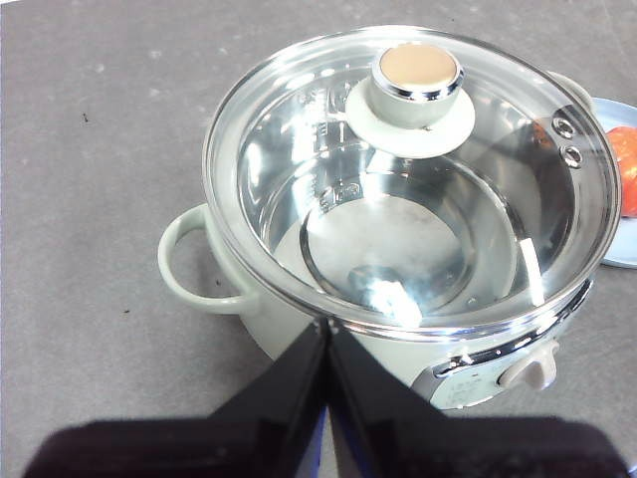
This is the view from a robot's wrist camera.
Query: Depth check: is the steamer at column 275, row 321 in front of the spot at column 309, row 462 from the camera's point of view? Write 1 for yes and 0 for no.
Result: 0
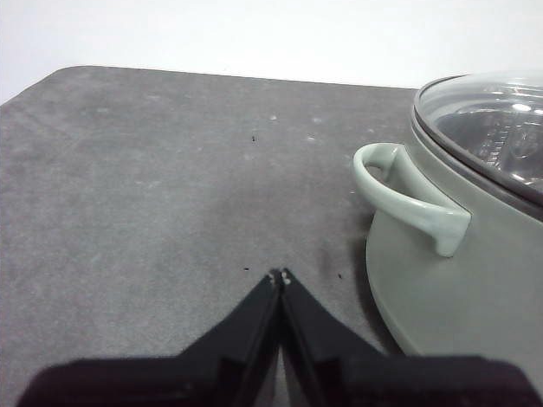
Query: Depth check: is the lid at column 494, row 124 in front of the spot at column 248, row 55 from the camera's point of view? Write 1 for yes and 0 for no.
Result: 1
